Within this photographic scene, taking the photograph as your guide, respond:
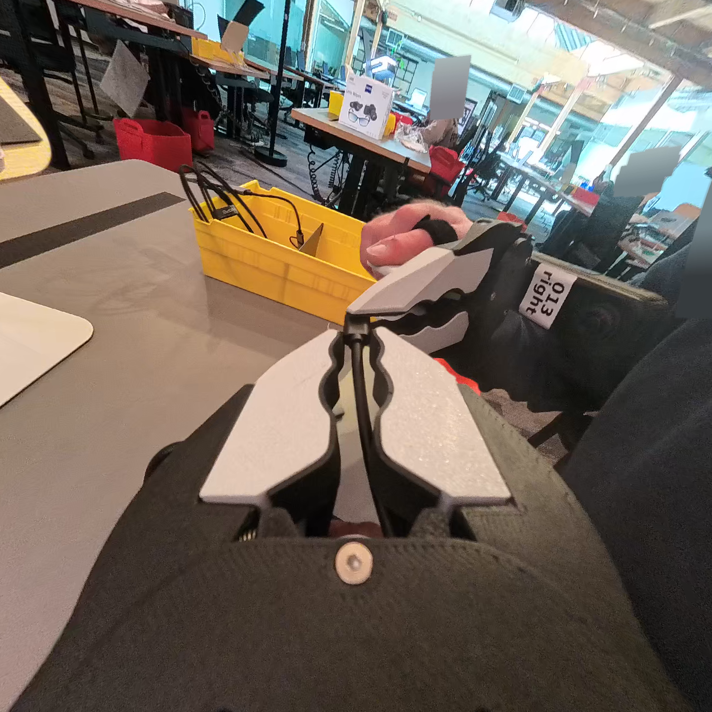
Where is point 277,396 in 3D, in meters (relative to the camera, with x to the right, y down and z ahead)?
(-0.023, 0.012, 0.089)

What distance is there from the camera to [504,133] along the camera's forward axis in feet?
13.159

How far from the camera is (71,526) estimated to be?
0.728 ft

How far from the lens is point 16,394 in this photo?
27.3 centimetres

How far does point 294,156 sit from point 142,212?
13.840 ft

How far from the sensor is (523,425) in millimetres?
1546

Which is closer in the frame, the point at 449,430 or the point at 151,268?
the point at 449,430

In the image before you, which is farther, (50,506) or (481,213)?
(481,213)

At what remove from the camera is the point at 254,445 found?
7.4 centimetres

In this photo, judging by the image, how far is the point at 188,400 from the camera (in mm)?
321

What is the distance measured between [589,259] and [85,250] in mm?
2754

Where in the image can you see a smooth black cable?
[362,401]

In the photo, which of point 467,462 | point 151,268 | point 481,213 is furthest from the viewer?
point 481,213

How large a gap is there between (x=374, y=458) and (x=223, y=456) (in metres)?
0.036

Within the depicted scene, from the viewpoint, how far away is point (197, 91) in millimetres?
2682

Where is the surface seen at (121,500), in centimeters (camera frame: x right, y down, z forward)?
(-19.0, 11.7, 24.2)

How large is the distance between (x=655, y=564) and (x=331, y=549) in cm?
27.0

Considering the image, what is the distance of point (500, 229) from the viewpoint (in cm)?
17.3
